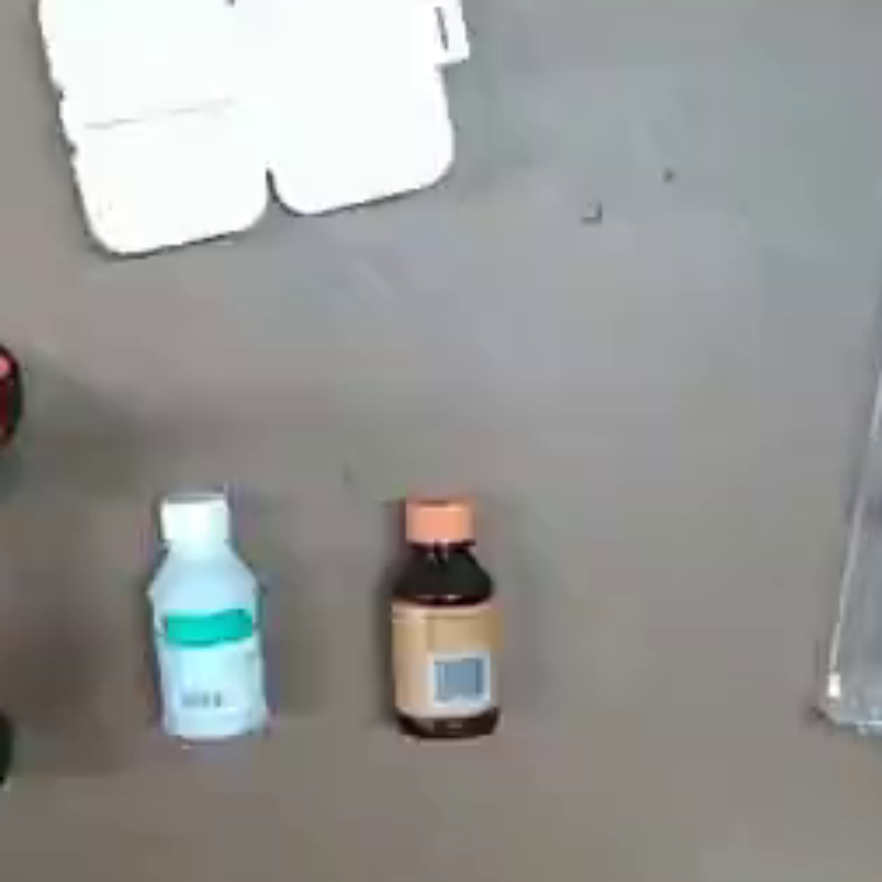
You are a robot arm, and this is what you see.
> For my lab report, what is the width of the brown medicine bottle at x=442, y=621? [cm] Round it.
5 cm
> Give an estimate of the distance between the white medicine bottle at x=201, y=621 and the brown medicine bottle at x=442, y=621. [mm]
99 mm
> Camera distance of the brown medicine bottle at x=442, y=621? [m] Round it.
0.56 m
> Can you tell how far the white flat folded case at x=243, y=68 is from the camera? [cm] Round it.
54 cm
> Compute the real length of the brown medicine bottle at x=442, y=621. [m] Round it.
0.10 m
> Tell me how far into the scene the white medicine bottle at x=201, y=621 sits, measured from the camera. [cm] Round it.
56 cm
